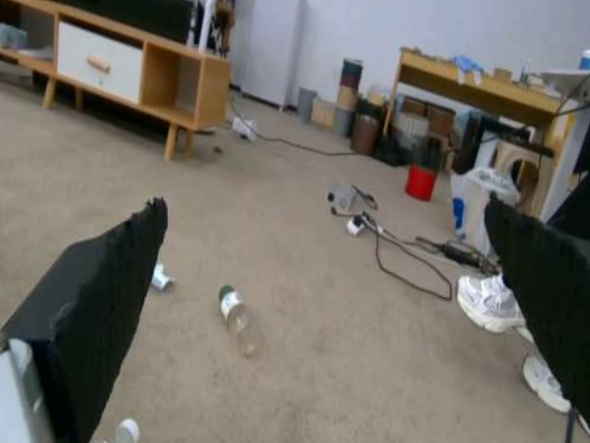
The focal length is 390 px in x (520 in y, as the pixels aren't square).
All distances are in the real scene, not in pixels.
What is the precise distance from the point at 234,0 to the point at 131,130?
10.143 feet

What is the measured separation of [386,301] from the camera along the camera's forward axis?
1243mm

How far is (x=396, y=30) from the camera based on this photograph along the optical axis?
4376mm

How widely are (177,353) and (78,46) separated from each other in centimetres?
153.7

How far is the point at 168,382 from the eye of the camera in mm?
724

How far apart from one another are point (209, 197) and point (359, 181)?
1291 mm

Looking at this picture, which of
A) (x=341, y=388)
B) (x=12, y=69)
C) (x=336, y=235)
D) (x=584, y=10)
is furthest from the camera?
(x=584, y=10)

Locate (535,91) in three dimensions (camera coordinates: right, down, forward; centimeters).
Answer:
(201.3, -82.0, 318.8)

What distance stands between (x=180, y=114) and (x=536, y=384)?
1.63 m

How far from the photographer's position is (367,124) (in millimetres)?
3520

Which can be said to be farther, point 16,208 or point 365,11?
point 365,11

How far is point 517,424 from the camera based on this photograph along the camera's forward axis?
91.2cm

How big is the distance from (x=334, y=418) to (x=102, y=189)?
1020 millimetres

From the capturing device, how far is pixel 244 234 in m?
1.36

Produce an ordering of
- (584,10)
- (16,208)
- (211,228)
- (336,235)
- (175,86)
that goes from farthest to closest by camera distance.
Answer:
1. (584,10)
2. (175,86)
3. (336,235)
4. (211,228)
5. (16,208)

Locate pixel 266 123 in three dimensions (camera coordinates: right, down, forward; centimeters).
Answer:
(-25.5, -67.8, 352.2)

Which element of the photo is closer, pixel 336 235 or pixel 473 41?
pixel 336 235

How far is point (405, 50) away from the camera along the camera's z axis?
137.32 inches

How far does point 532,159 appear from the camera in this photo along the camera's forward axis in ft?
7.61

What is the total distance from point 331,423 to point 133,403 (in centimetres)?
36.7

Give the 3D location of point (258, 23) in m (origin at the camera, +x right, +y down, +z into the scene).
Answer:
(-0.420, -1.715, 4.393)

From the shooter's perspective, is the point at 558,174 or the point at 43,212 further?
the point at 558,174

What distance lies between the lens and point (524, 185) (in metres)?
2.37
